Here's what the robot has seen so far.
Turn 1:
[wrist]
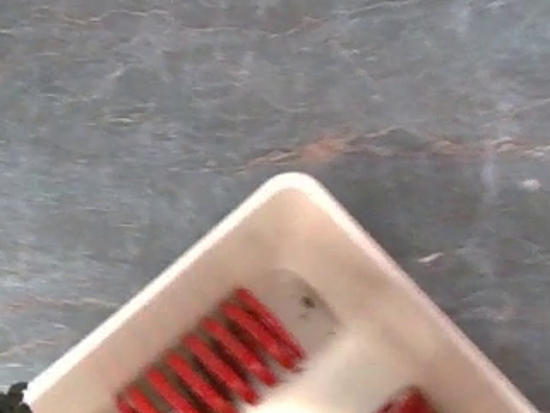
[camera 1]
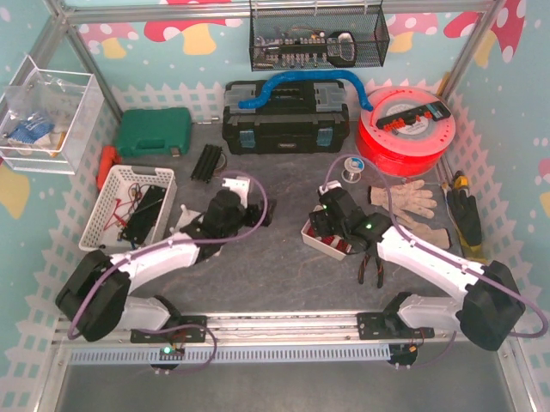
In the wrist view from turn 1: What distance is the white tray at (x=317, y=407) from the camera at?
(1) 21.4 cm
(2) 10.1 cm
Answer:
1
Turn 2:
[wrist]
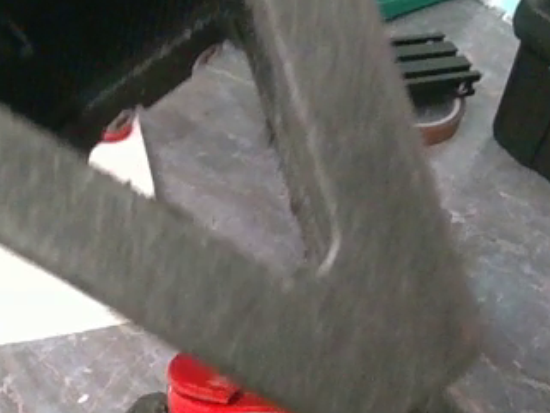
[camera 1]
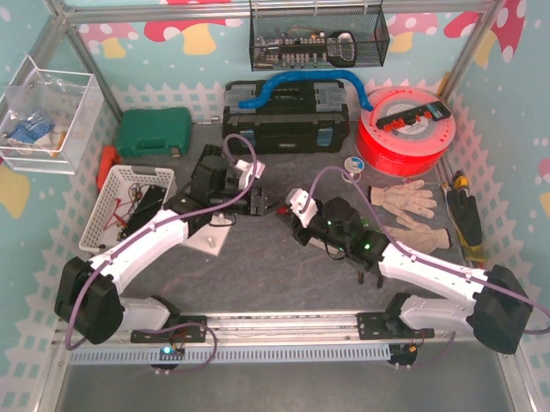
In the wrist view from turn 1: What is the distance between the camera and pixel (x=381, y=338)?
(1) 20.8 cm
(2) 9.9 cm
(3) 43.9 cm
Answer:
1
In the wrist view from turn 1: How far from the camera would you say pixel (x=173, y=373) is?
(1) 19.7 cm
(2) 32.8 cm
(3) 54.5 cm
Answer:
1
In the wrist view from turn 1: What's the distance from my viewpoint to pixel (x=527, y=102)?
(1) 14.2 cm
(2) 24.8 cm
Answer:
2
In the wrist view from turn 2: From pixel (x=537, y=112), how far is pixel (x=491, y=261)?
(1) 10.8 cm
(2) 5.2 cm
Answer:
1
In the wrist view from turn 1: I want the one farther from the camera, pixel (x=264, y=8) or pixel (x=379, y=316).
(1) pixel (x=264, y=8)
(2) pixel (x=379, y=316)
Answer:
1
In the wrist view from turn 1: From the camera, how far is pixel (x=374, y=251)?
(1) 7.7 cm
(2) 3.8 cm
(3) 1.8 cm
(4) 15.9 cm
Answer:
4
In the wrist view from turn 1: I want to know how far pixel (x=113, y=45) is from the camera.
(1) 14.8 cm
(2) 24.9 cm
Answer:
2
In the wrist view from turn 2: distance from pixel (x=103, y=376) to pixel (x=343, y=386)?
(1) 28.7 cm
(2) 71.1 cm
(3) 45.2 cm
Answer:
1
